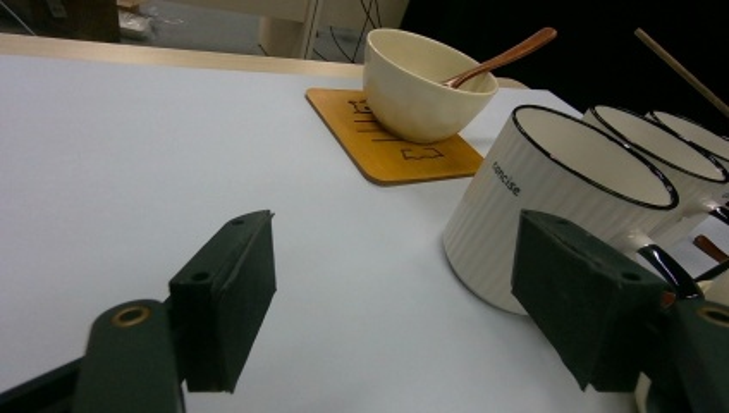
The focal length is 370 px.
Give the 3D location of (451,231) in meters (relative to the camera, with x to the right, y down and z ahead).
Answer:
(0.055, 0.016, 0.232)

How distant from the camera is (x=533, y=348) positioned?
8.12 inches

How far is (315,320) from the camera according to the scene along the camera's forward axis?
17.8cm

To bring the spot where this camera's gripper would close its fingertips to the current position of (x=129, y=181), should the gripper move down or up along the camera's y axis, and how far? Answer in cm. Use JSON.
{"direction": "up", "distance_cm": 2.0}

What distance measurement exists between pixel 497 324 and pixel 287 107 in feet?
0.774

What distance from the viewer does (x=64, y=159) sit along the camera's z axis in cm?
20.4

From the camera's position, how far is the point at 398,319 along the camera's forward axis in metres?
0.193

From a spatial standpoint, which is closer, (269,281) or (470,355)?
(269,281)

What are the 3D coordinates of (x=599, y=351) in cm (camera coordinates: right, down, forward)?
(4.4, 2.7, 6.9)

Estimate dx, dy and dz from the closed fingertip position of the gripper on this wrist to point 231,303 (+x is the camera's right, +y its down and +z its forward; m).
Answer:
(-0.035, 0.011, -0.044)

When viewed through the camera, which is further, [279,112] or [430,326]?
[279,112]

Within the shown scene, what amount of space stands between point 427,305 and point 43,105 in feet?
0.866

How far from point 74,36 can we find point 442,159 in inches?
72.53

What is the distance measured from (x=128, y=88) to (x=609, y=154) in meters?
0.328

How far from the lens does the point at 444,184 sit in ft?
0.999

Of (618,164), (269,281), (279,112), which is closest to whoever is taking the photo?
(269,281)

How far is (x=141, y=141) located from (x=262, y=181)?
79mm

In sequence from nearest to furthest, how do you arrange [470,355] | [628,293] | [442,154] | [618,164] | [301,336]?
[628,293]
[301,336]
[470,355]
[618,164]
[442,154]

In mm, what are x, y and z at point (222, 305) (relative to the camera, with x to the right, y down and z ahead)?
(-25, 17, 65)

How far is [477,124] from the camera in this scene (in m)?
0.421

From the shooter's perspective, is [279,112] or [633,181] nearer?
[633,181]

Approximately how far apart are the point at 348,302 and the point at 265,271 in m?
0.108

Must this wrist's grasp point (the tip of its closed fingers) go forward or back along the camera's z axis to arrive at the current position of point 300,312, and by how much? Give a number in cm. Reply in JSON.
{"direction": "forward", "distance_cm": 6.7}

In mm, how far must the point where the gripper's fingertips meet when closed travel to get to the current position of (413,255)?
124

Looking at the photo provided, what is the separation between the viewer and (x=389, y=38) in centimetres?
34.5

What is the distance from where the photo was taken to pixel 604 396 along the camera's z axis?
0.197 metres

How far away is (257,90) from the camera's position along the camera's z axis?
33.0 cm
